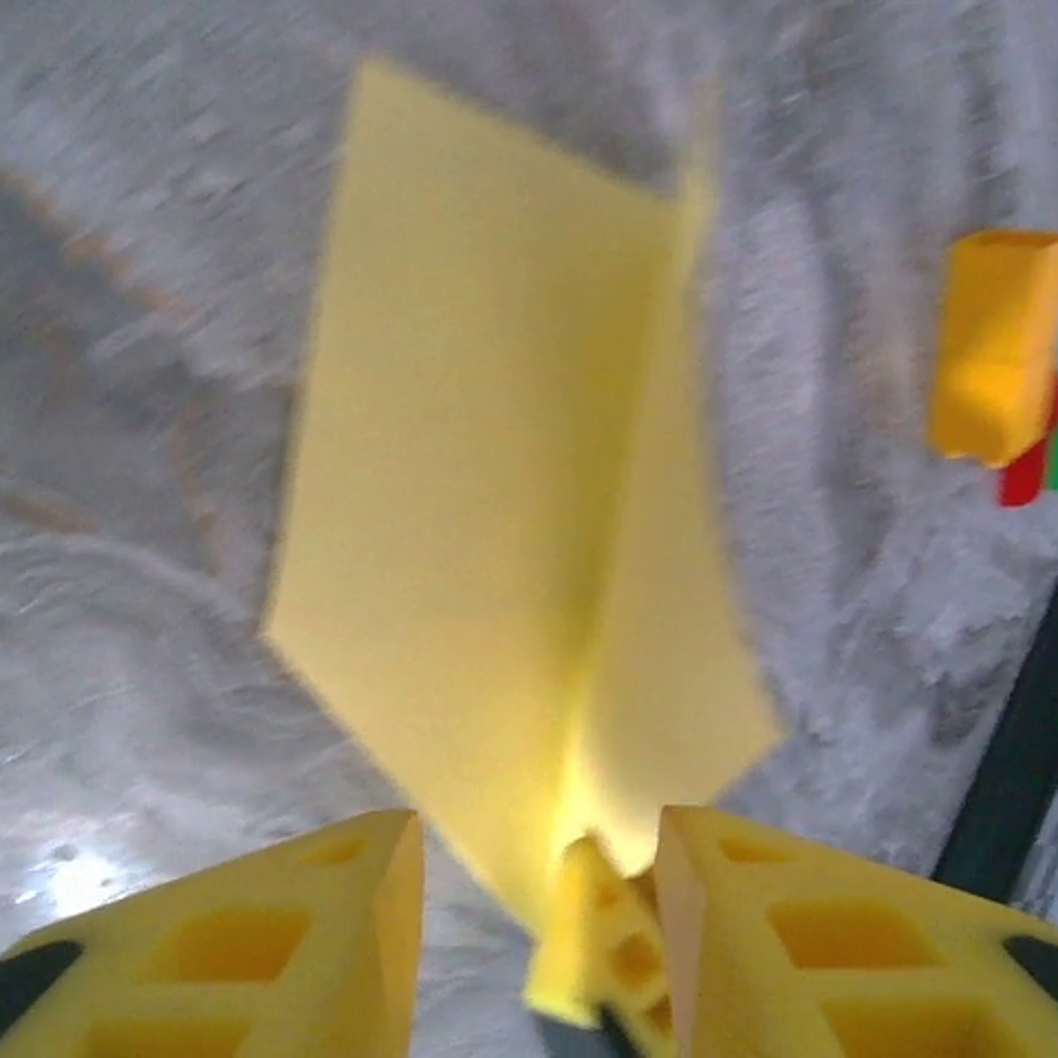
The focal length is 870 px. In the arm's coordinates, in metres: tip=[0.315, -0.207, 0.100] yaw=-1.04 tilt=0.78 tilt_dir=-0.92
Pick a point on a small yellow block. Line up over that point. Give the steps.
Small yellow block: pixel (1010, 276)
Where the gripper would land: (198, 614)
Gap right in the picture ≈ 0.279 m
Gap up in the picture ≈ 0.043 m
Picture right, in the arm's axes = (cos(yaw), sin(yaw)) = (cos(-1.04), sin(-1.04)) = (0.506, -0.862)
Picture up, in the arm's axes = (-sin(yaw), cos(yaw)) = (0.862, 0.506)
Move = gap right * picture right + gap up * picture up = 0.279 * (0.506, -0.862) + 0.043 * (0.862, 0.506) = (0.178, -0.219) m
New position = tip + move = (0.315, -0.207) + (0.178, -0.219) = (0.493, -0.426) m
Length of the move = sqrt(0.178^2 + (-0.219)^2) = 0.282 m
Lined up before the move (within 0.02 m)? 0.282 >= 0.02, so no
